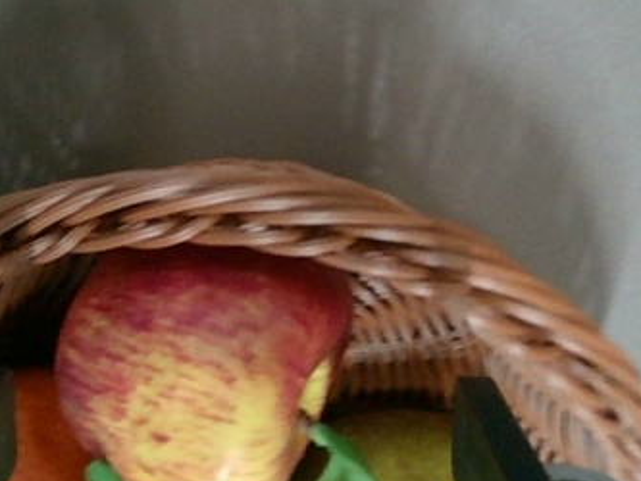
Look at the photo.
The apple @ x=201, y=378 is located 1.5 cm from the end effector's fingertips.
